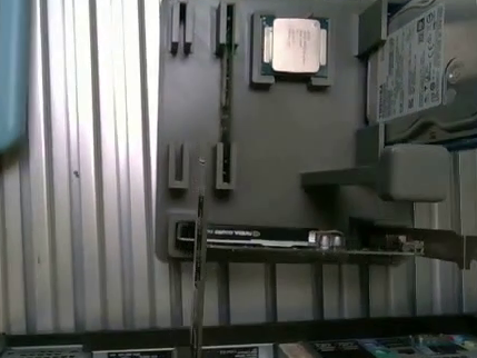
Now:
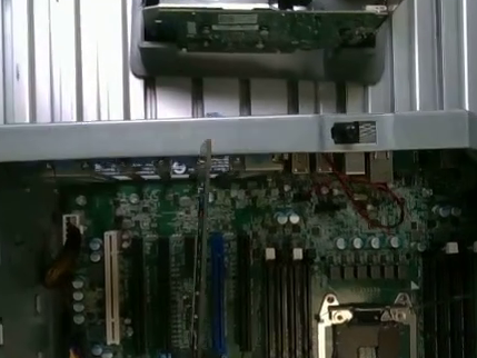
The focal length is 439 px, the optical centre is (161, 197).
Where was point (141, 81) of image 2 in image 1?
[166, 265]
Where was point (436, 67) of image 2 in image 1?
hidden
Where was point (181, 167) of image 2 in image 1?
out of view
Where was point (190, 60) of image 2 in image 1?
[217, 249]
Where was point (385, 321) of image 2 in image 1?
out of view
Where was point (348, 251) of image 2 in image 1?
out of view
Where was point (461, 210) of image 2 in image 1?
out of view
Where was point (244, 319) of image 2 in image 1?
out of view
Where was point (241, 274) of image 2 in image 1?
out of view
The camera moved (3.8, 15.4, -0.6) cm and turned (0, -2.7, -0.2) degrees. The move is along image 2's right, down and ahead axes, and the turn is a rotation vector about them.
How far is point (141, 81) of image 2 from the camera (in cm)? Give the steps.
Match in image 1: (166, 265)
Lens distortion: small
With the camera's turn undone = (166, 265) rotated by (0, 2.7, 0.2) degrees = (186, 265)
Parallax in y = 265 - 81 = 184 px
Pixels from centre = 265 - 197 = 68 px
Depth = (focal length × move down - pixels from centre × move ahead) / parallax = (439 × 15.4 - 68 × (-0.6)) / 184 = (6760.6 - (-40.8)) / 184 = 6801.4 / 184 = 37.0 cm
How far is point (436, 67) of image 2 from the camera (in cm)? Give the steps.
Match in image 1: hidden, so can't triangulate
Depth ≈ 36.4 cm
